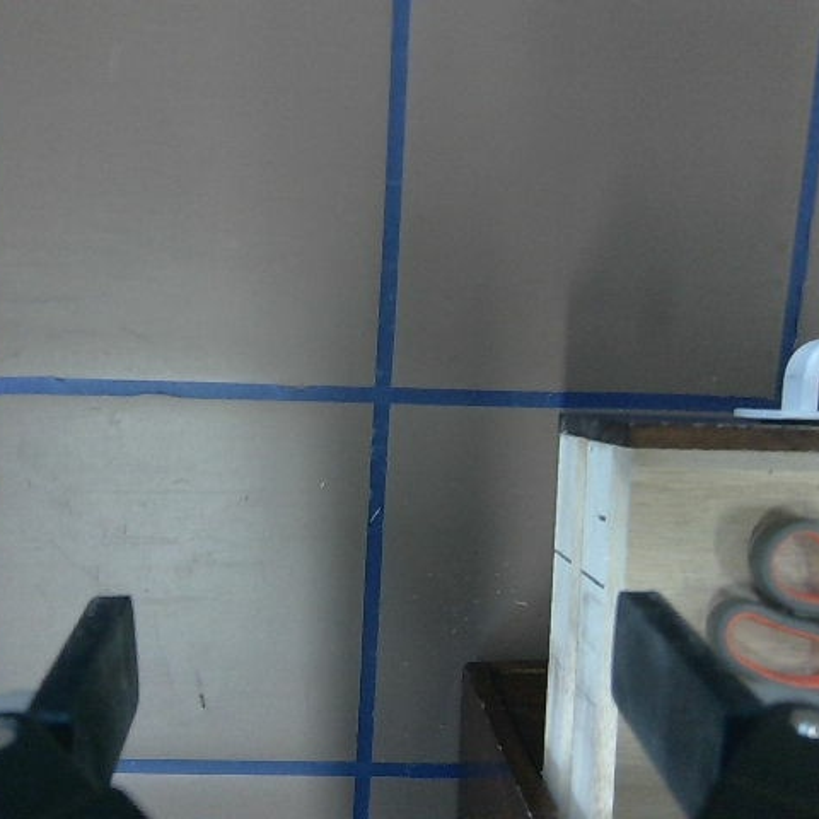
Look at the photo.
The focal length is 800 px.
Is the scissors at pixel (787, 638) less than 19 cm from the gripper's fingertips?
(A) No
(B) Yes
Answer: (A) No
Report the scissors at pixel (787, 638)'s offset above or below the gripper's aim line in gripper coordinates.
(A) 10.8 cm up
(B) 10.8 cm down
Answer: (B) 10.8 cm down
